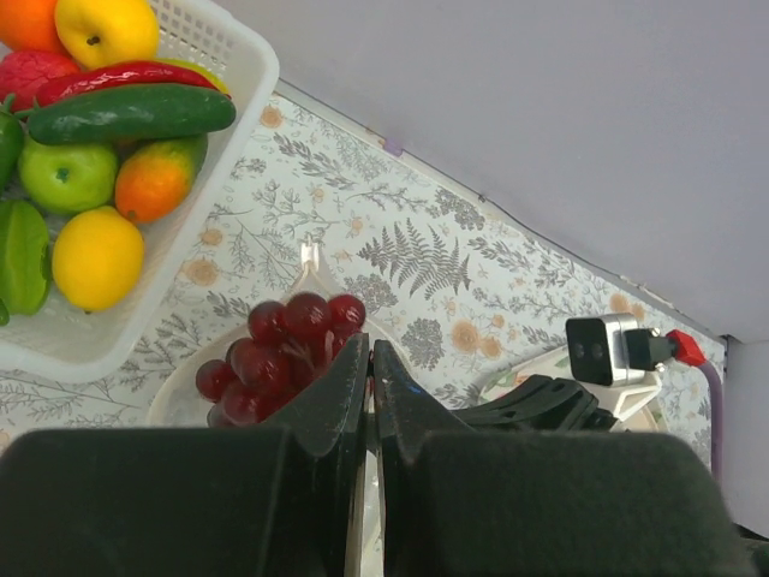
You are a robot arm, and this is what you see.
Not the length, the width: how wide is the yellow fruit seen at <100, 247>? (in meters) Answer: 0.078 meters
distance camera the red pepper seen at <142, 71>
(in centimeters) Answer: 40.0 centimeters
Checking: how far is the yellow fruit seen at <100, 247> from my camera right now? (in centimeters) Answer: 38.4 centimeters
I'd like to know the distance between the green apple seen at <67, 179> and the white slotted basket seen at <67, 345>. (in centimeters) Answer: 13.4 centimeters
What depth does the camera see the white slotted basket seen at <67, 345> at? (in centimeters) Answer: 36.3 centimeters
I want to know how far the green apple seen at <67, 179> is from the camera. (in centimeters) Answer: 37.7 centimeters
